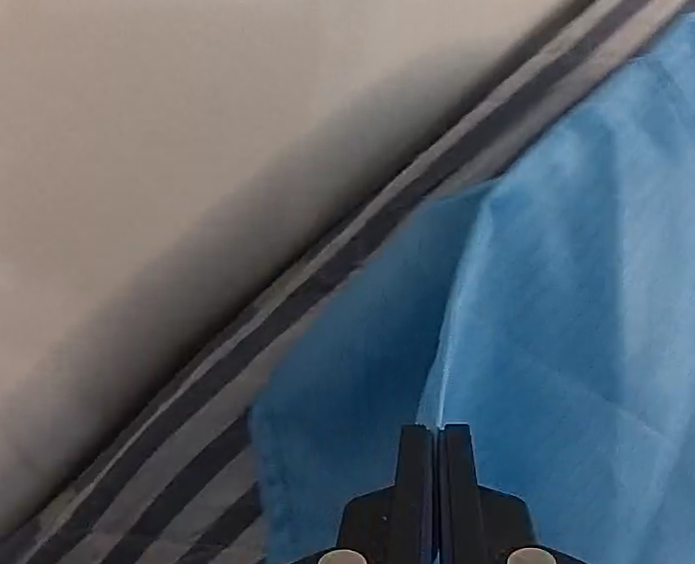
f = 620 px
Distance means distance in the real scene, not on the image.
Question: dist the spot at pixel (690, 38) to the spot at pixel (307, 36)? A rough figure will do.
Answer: ~6 inches

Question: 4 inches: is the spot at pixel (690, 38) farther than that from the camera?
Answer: yes

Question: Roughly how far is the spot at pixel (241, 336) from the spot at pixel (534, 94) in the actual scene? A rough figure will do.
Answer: ~6 inches

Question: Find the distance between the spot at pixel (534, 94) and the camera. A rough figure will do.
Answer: ~10 inches

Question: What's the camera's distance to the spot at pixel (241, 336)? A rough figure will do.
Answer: ~9 inches

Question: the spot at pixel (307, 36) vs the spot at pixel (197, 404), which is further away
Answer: the spot at pixel (197, 404)

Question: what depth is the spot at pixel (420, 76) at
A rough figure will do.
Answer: ~10 inches

